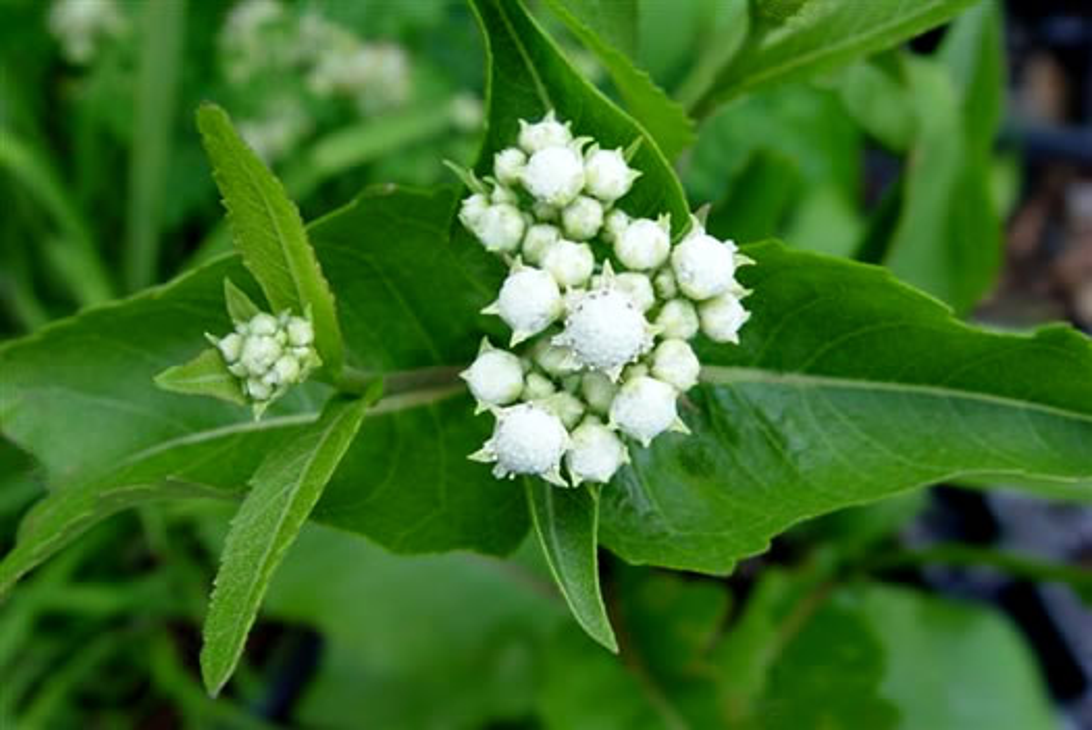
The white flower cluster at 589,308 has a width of 22 millimetres.
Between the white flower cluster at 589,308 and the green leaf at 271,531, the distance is 31 millimetres.
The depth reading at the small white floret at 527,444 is 156 millimetres.
